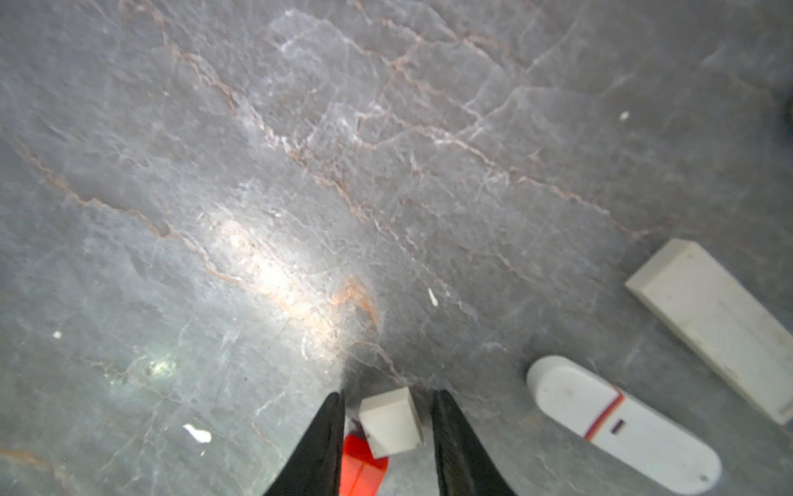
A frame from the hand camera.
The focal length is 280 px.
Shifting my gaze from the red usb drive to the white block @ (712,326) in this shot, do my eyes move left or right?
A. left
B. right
B
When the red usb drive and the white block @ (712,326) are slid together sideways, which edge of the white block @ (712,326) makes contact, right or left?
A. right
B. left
B
